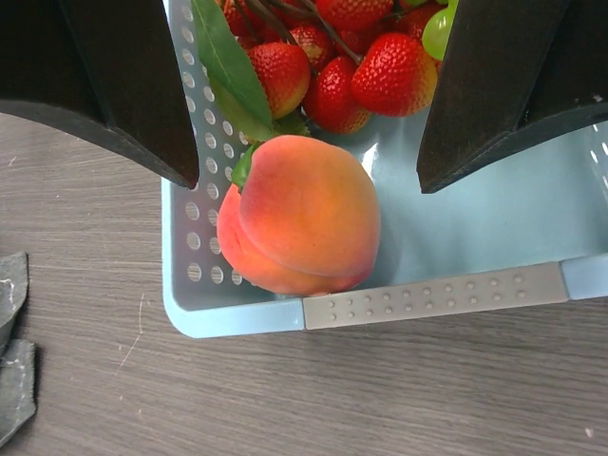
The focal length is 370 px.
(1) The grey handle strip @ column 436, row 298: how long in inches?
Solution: 3.0 in.
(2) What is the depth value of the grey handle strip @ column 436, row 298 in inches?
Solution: 4.4 in.
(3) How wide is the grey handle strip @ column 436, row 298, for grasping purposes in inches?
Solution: 0.4 in.
